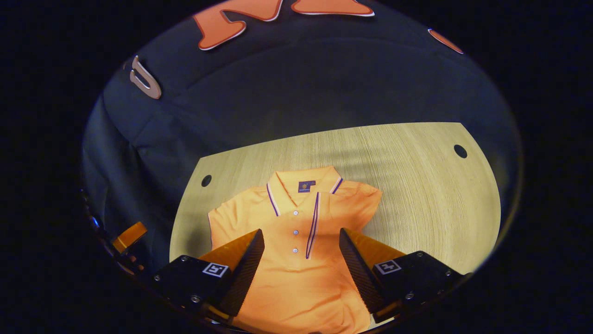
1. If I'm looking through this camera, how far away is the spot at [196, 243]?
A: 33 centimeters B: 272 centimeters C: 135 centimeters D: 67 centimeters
A: 33 centimeters
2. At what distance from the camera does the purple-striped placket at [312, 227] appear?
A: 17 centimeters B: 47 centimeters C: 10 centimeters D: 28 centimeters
D: 28 centimeters
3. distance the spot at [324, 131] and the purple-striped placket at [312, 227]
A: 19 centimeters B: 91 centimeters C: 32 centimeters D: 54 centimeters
C: 32 centimeters
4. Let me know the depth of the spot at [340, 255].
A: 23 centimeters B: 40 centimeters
A: 23 centimeters
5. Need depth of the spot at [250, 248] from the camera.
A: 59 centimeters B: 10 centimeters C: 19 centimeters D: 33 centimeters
B: 10 centimeters
